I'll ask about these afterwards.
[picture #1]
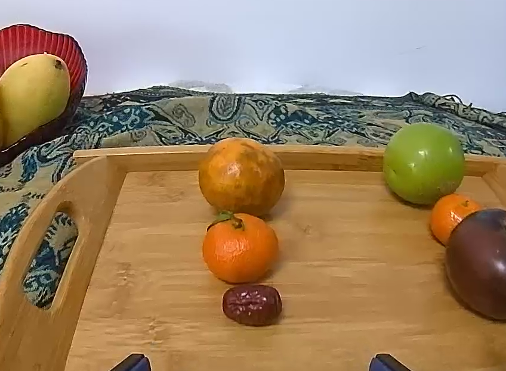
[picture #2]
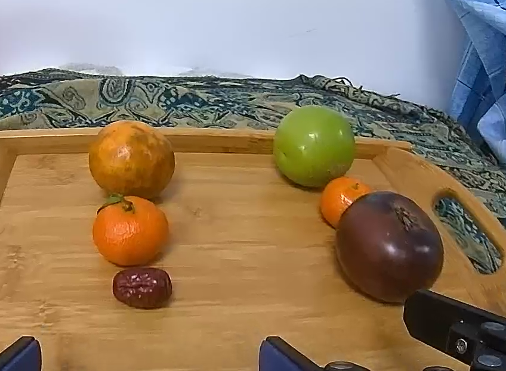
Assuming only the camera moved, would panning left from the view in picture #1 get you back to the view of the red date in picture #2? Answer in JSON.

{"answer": "no"}

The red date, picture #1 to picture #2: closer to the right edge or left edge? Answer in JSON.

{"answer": "left edge"}

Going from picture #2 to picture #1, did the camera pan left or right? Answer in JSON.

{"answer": "left"}

